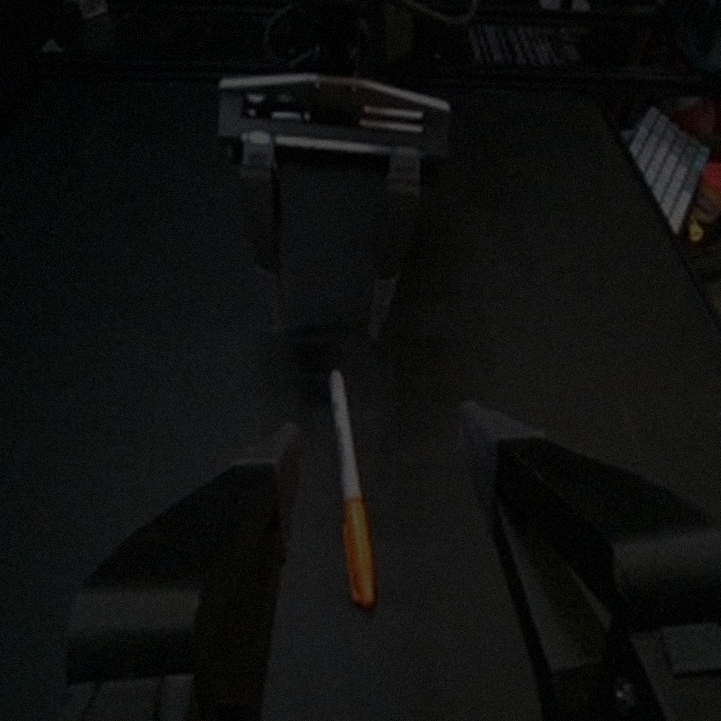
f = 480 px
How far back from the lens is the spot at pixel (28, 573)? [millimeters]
295 mm.
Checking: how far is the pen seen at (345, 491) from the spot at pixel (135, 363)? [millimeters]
187 mm.
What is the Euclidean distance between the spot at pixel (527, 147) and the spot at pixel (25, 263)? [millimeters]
527 mm.
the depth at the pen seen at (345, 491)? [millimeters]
322 mm.
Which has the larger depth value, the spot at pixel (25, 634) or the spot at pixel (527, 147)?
The spot at pixel (527, 147).
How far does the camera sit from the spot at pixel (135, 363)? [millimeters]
377 mm.
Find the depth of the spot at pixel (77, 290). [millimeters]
417 mm.
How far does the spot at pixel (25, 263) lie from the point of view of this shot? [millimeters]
435 mm.
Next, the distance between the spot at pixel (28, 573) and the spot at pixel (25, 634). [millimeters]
29 mm.
